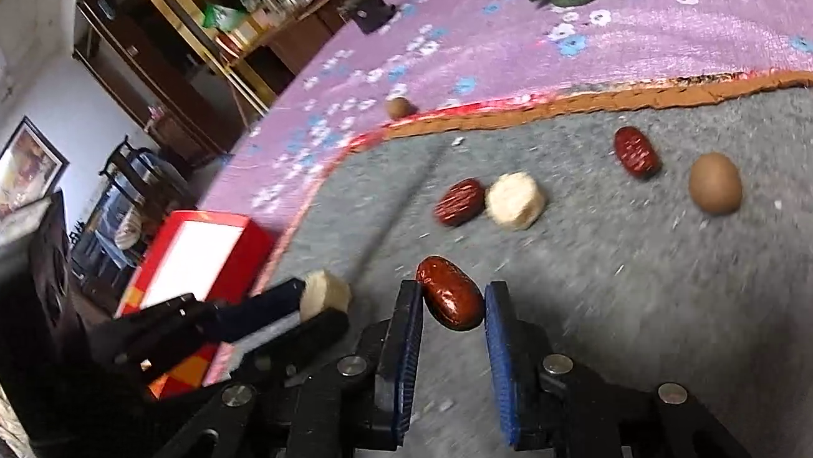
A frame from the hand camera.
**How far does the brown longan near (715, 182) sit from the red date near (448, 292) (m)? Tell me briefly.**
Roughly 0.109 meters in a straight line.

**How wide does the hand have to open to take the red date near (448, 292) (m)? Tell me briefly.**
0.017 meters or so.

